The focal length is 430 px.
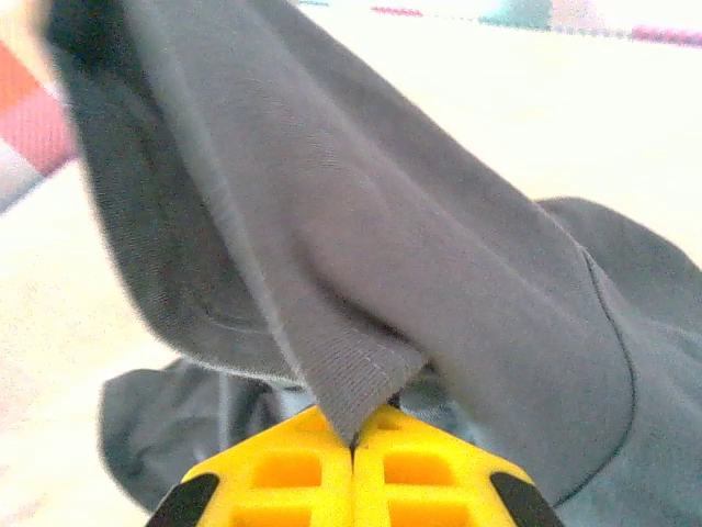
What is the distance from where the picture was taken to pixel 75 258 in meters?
0.461

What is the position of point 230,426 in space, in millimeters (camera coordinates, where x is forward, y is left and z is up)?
(271, 78, -104)

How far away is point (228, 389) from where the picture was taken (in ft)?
0.947

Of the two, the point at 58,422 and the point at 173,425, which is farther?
the point at 58,422

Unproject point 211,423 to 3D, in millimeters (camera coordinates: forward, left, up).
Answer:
(285, 95, -107)

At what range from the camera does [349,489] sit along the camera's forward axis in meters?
0.061

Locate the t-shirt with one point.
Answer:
[362, 276]

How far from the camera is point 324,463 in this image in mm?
68

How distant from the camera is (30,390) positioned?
37.2 cm

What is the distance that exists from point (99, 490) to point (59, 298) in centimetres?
21.5

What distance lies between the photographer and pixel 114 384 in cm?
33.4

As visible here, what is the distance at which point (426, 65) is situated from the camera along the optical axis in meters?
0.490

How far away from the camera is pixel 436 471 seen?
0.072 metres

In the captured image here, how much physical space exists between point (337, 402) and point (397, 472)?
0.051 feet

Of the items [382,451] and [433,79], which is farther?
[433,79]

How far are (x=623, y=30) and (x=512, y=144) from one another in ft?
0.642

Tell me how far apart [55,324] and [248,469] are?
0.440m
